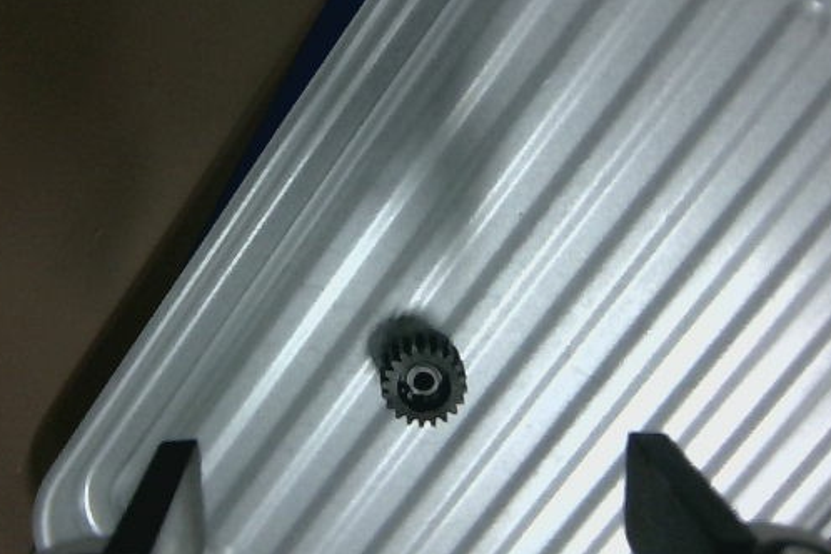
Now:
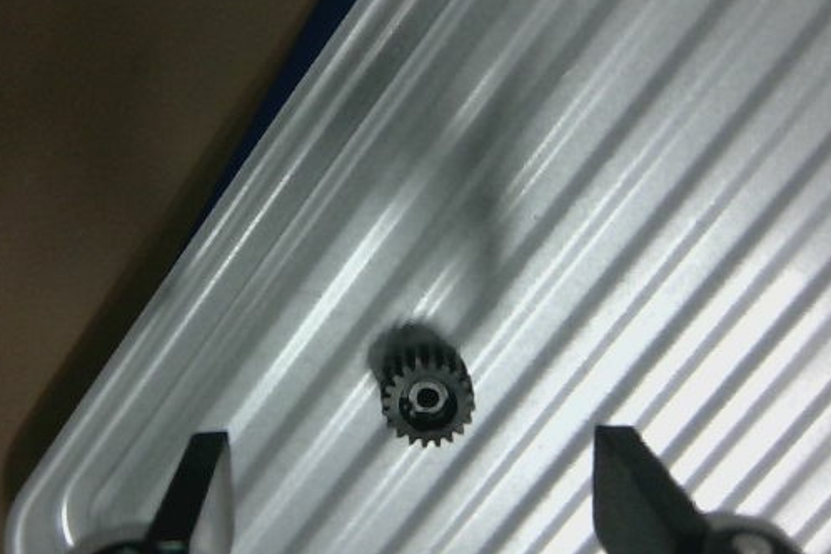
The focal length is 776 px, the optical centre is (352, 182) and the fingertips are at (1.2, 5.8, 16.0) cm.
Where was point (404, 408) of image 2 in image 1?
[402, 391]
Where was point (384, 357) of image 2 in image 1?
[383, 345]
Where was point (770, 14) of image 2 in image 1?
[729, 25]
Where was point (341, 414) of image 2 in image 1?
[343, 399]
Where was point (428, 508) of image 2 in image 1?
[425, 484]
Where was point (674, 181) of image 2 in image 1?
[646, 179]
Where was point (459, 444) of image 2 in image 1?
[453, 424]
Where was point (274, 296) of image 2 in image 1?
[280, 290]
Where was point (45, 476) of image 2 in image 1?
[68, 462]
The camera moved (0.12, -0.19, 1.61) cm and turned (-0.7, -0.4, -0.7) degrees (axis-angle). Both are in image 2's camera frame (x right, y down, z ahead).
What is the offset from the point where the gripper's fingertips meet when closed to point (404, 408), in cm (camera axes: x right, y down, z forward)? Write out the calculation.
Same point in image 1: (402, 391)
Lens distortion: small
Without the rotation = (402, 391) rotated by (0.7, 0.4, 0.7) degrees = (405, 382)
Disparity in y = 382 − 408 = -26 px
Pixels from centre = 382 − 182 = 200 px
Depth = (focal length × move down − pixels from centre × move ahead) / disparity = (776 × (-0.19) − 200 × 1.61) / (-26) = (-147.44 − 322) / (-26) = -469.44 / (-26) = 18.1 cm
Right of the camera = (x − centre x) × depth / focal length = (404 − 352) × 18.1 / 776 = 1.2 cm
Down from the camera = (y − centre y) × depth / focal length = (408 − 182) × 18.1 / 776 = 5.3 cm
Offset = (right, down, depth) − fingertips = (1.2, 5.3, 18.1) − (1.2, 5.8, 16.0) = (0.0, -0.5, 2.1) cm
Would closing now pinch that exact spot? no
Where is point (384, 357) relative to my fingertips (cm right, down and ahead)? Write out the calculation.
Same point in image 1: (383, 345)
Lens distortion: small
Without the rotation = (383, 345) rotated by (0.7, 0.4, 0.7) degrees = (386, 336)
Disparity in y = 336 − 357 = -21 px
Pixels from centre = 336 − 182 = 154 px
Depth = (focal length × move down − pixels from centre × move ahead) / disparity = (776 × (-0.19) − 154 × 1.61) / (-21) = (-147.44 − 247.94) / (-21) = -395.38 / (-21) = 18.8 cm
Right of the camera = (x − centre x) × depth / focal length = (384 − 352) × 18.8 / 776 = 0.8 cm
Down from the camera = (y − centre y) × depth / focal length = (357 − 182) × 18.8 / 776 = 4.2 cm
Offset = (right, down, depth) − fingertips = (0.8, 4.2, 18.8) − (1.2, 5.8, 16.0) = (-0.4, -1.6, 2.8) cm
Would closing now pinch that exact spot? no
